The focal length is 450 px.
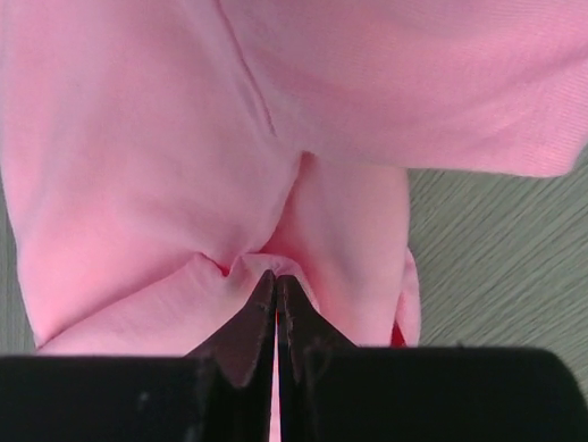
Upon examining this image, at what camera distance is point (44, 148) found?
0.164 meters

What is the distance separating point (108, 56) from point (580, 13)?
127 millimetres

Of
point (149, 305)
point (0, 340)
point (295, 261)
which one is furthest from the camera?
point (0, 340)

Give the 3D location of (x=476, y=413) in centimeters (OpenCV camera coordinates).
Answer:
(1.3, 1.4, 3.2)

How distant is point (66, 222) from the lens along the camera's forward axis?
183 millimetres

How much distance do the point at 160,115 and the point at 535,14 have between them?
4.27 inches

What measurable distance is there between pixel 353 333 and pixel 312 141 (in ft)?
0.245

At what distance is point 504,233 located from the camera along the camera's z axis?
15.4cm

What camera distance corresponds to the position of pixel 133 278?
0.639 feet

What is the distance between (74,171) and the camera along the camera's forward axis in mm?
165

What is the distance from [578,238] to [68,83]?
0.582 feet

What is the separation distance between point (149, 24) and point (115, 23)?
0.036ft

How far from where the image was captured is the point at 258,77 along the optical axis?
12.5 cm

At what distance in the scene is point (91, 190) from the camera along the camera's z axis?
17.0 centimetres

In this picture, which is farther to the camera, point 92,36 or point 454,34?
point 92,36

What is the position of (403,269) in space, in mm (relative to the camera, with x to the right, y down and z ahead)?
(38, 17, 155)

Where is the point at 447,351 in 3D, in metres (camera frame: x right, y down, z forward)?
(0.012, 0.010, 0.035)

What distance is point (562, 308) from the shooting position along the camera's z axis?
168mm

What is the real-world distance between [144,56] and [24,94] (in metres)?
0.052

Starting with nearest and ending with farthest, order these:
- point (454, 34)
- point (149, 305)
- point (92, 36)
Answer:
point (454, 34) → point (92, 36) → point (149, 305)

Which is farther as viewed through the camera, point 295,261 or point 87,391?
point 295,261

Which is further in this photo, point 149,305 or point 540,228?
point 149,305

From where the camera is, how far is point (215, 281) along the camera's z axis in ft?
0.571
